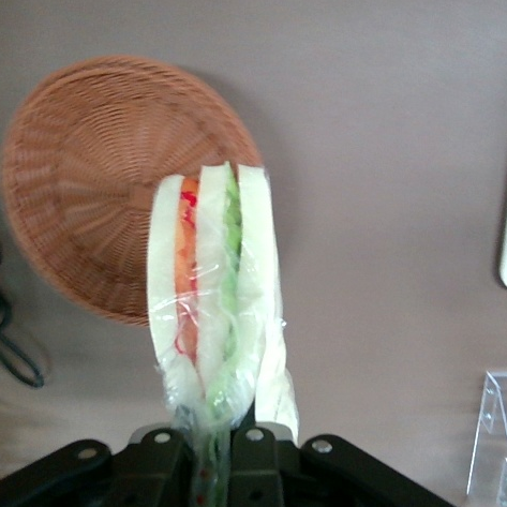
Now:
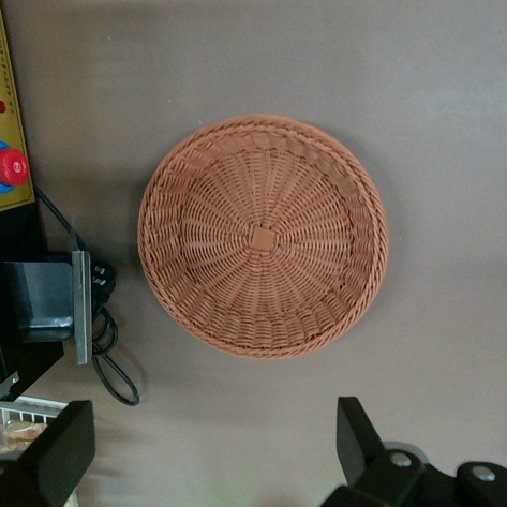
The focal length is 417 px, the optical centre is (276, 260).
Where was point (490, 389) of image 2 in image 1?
[405, 346]
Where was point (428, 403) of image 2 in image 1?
[343, 365]
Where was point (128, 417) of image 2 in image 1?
[38, 401]
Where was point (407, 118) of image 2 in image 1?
[283, 55]
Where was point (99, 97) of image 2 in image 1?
out of view
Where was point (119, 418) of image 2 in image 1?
[30, 403]
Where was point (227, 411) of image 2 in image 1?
[138, 387]
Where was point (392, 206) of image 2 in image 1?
[279, 154]
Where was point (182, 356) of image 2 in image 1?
[83, 331]
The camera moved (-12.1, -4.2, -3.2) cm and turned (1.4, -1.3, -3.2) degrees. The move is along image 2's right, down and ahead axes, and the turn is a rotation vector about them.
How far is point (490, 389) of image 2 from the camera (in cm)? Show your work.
Match in image 1: (405, 346)
Lens distortion: small
With the camera's turn undone = (405, 346) rotated by (-1.4, 1.3, 3.2) degrees = (411, 365)
Parallax in x = 411 - 490 = -79 px
Pixels from centre = 411 - 276 = 135 px
Depth = (focal length * move right - pixels from centre * move ahead) / parallax = (417 * (-12.1) - 135 * (-3.2)) / (-79) = (-5045.7 - (-432)) / (-79) = -4613.7 / (-79) = 58.4 cm
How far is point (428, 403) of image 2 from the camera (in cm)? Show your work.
Match in image 1: (343, 365)
Lens distortion: small
With the camera's turn undone = (343, 365) rotated by (-1.4, 1.3, 3.2) degrees = (347, 380)
Parallax in x = 347 - 428 = -81 px
Pixels from centre = 347 - 276 = 71 px
Depth = (focal length * move right - pixels from centre * move ahead) / parallax = (417 * (-12.1) - 71 * (-3.2)) / (-81) = (-5045.7 - (-227.2)) / (-81) = -4818.5 / (-81) = 59.5 cm
